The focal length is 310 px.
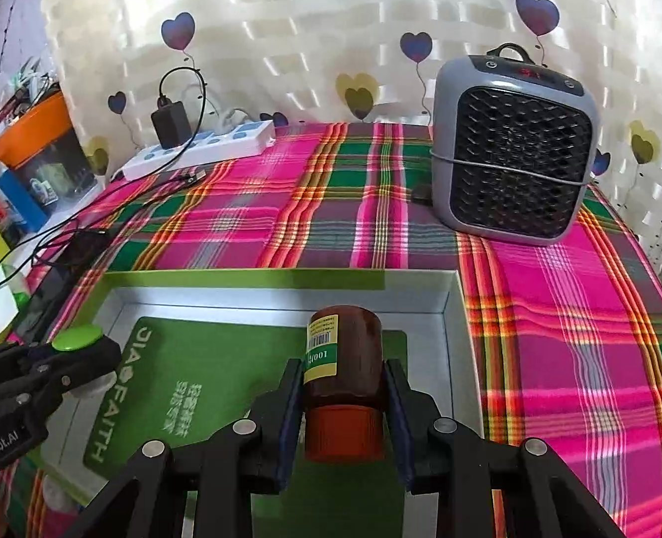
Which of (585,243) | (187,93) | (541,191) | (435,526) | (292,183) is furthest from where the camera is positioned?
(187,93)

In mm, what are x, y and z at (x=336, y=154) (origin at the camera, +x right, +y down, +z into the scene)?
(6, -134, 338)

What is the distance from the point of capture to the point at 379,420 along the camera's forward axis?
0.299ft

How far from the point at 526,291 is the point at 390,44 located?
347mm

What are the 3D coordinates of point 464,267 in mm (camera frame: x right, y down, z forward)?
(89, -2, 191)

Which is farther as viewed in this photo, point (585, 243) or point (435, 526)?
point (585, 243)

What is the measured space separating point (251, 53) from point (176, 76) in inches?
5.63

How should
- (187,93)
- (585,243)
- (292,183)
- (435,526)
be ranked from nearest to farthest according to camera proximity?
(435,526)
(585,243)
(292,183)
(187,93)

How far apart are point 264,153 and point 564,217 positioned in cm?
33.7

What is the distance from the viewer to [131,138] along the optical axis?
46.2cm

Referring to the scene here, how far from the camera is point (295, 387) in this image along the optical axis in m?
0.094

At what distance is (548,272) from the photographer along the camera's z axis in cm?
18.1

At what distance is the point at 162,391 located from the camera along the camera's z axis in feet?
0.485

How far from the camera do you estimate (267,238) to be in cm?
23.6

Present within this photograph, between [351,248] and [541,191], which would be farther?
[351,248]

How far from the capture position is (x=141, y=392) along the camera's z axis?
14.8cm

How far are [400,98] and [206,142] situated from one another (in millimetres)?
274

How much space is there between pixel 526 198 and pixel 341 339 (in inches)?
6.22

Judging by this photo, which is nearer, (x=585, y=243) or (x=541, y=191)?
(x=541, y=191)

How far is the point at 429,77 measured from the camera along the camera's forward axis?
0.341 m

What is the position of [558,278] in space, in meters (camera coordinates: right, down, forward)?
(0.163, 0.004, 0.176)

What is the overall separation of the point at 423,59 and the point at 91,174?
0.596m

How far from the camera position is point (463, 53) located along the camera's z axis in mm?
302
